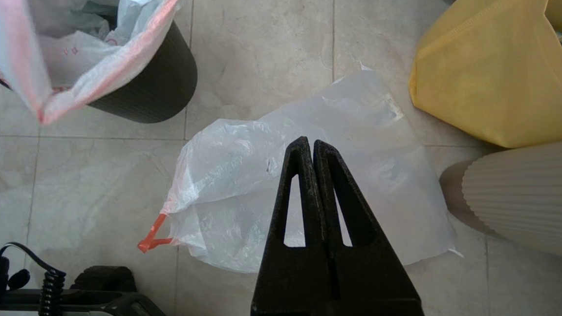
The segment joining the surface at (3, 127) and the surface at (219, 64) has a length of 18.6 inches.
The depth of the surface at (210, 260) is 16.1 inches.
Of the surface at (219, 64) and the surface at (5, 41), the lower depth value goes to the surface at (5, 41).
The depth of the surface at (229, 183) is 15.5 inches.
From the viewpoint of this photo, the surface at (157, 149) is 25.5 inches away.
